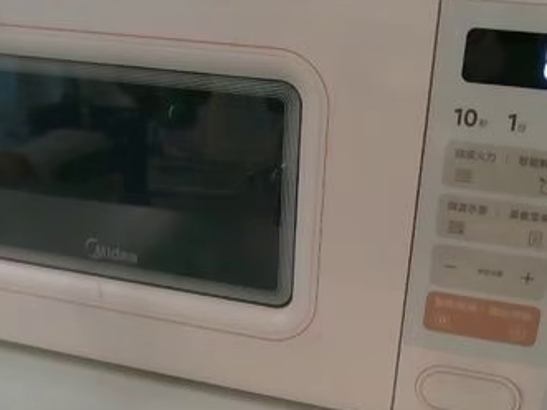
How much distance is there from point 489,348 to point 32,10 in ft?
0.982

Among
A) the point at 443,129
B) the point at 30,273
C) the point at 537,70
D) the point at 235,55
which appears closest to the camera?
the point at 537,70

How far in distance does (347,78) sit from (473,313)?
0.135 m

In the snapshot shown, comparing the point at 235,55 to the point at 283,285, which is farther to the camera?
the point at 283,285

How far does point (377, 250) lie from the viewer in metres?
0.338

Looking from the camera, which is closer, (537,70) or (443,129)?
(537,70)

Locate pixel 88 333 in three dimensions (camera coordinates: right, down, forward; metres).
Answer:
(-0.116, 0.081, 0.416)

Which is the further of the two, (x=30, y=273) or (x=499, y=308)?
(x=30, y=273)

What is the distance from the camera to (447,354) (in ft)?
1.113

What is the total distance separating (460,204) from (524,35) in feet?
0.270

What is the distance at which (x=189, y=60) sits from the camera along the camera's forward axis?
1.136 ft

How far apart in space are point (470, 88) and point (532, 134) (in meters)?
0.036

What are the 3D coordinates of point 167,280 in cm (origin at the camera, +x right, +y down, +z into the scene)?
(-6.2, 4.5, 39.3)

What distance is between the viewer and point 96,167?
0.387m

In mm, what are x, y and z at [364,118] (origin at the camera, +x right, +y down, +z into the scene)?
(45, -42, 323)

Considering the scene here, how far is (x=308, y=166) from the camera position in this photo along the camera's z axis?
34.1cm

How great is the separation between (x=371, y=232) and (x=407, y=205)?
24mm

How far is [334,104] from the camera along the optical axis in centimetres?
32.6

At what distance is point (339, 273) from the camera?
34.9 cm

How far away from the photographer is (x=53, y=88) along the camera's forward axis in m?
0.379

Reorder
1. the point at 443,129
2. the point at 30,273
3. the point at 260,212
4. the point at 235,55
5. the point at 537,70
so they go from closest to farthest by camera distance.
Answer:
the point at 537,70
the point at 443,129
the point at 235,55
the point at 260,212
the point at 30,273

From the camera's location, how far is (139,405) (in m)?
0.392

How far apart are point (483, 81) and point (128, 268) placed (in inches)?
9.05
